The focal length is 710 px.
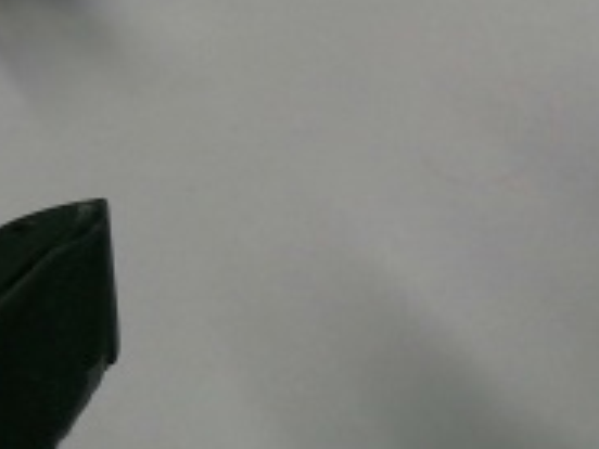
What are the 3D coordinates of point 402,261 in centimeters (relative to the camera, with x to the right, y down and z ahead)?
(2.8, 1.0, 18.7)

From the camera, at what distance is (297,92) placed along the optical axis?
238 millimetres

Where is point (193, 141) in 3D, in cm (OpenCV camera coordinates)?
(-3.5, -2.8, 24.3)

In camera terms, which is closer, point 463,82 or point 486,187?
point 486,187

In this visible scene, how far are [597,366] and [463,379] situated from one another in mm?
30

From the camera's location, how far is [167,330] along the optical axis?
8.03 inches

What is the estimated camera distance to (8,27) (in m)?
0.333

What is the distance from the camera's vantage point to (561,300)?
0.164 metres

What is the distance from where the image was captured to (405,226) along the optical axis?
193 mm

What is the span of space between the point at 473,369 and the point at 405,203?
5.2 centimetres

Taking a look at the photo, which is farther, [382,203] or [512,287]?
[382,203]

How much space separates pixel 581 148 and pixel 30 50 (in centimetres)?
23.7

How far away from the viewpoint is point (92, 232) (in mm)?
77

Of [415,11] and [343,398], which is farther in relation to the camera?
[415,11]

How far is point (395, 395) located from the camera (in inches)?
6.63

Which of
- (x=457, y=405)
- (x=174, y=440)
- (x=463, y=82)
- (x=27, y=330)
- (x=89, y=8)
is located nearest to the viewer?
(x=27, y=330)

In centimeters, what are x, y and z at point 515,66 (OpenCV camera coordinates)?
(6.7, -4.8, 20.9)

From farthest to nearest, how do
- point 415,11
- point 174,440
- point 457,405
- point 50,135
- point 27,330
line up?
point 50,135 > point 415,11 > point 174,440 > point 457,405 > point 27,330

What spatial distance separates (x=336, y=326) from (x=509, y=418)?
4.9 centimetres

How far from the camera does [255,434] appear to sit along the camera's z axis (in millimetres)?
177

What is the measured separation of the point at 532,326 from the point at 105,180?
0.152m

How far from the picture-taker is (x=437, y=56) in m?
0.223

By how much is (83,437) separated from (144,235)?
6.1 centimetres
